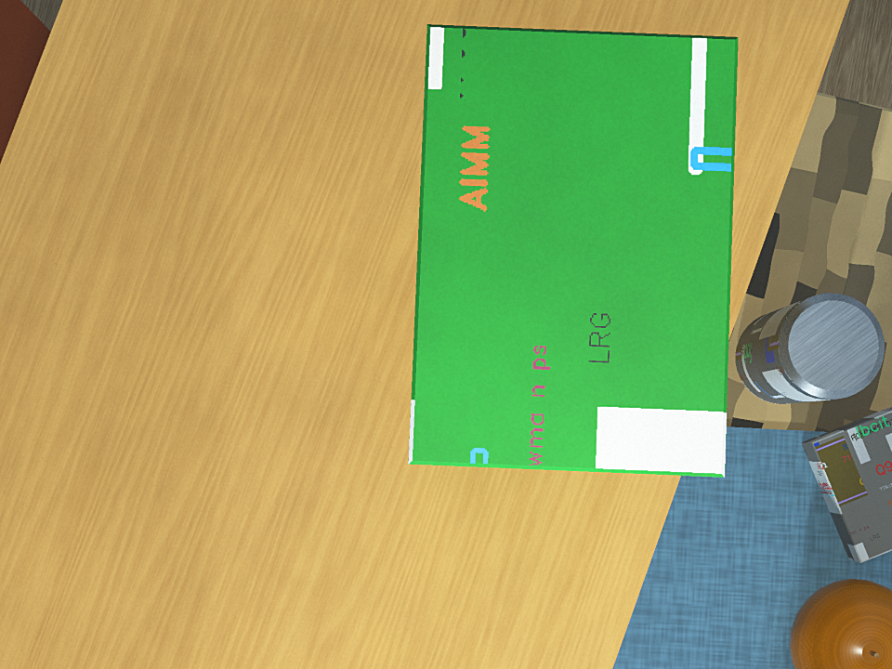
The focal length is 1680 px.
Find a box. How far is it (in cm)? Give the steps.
Pixel: (574, 251)
Edge pixels: (566, 470), (584, 30)
Size in the image = √((584 - 566)² + (470 - 30)²) = 440 px
Physical size ≈ 9.1 cm
Depth = focal length · physical size / size in the image = 1680 · 9.1 / 440 = 34.7 cm
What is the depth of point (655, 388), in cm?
34.6
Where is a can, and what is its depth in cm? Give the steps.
Pixel: (811, 350)
Edge pixels: (804, 299), (814, 401)
Size in the image = √((814 - 804)² + (401 - 299)²) = 102 px
Physical size ≈ 5.1 cm
Depth = focal length · physical size / size in the image = 1680 · 5.1 / 102 = 84.0 cm
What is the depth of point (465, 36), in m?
0.351
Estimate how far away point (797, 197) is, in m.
0.976
